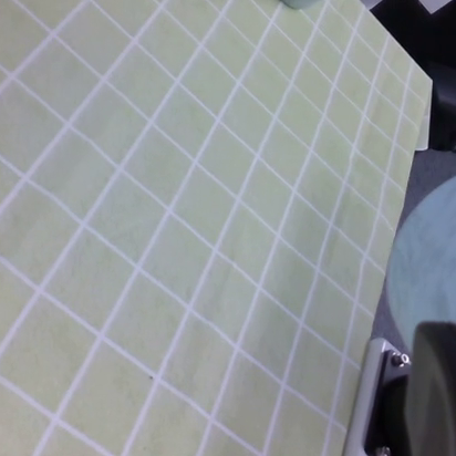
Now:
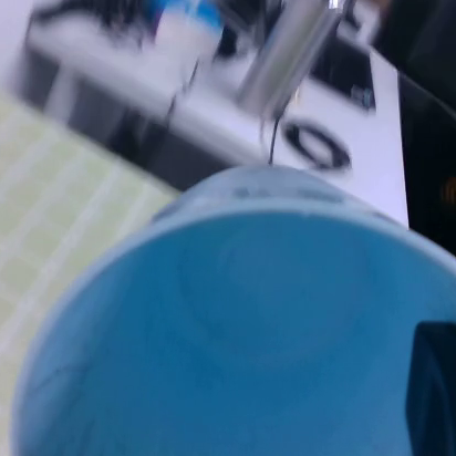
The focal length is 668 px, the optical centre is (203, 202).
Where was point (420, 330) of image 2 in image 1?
on the gripper
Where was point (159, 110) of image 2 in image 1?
out of view
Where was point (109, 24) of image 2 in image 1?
out of view
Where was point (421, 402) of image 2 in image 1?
on the gripper
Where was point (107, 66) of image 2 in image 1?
out of view
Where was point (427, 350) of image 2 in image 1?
on the gripper
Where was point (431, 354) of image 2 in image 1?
on the gripper
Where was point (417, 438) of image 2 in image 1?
on the gripper
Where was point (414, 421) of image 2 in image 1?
on the gripper
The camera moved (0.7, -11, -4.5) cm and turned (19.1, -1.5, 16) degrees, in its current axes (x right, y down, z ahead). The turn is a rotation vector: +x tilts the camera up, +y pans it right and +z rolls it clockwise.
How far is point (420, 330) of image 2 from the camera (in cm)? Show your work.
Match in image 1: it moves with the camera, so can't triangulate
Depth by eye ≈ 11.3 cm
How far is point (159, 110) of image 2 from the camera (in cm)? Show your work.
Match in image 1: out of view, so can't triangulate
Depth by eye ≈ 89.1 cm
